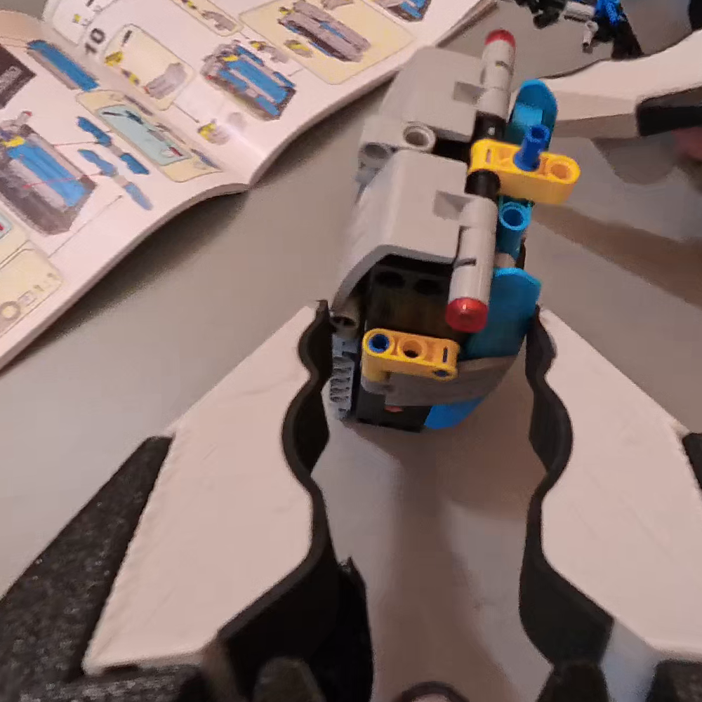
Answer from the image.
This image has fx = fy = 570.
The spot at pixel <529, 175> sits 0.118 m from the camera.
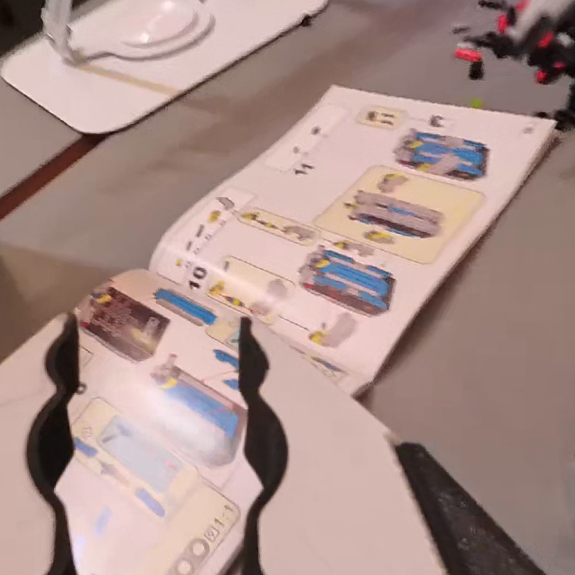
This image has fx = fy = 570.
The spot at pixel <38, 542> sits 0.066 m from the camera.
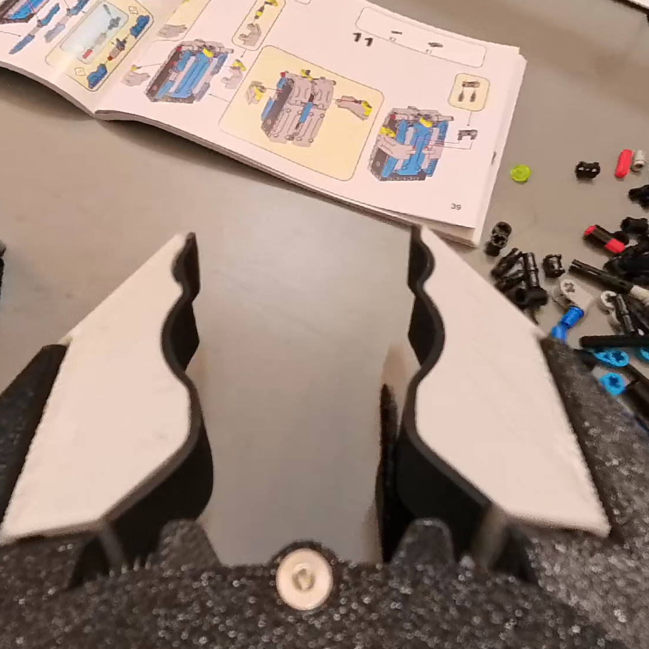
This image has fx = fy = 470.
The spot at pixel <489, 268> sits 0.201 m from the camera.
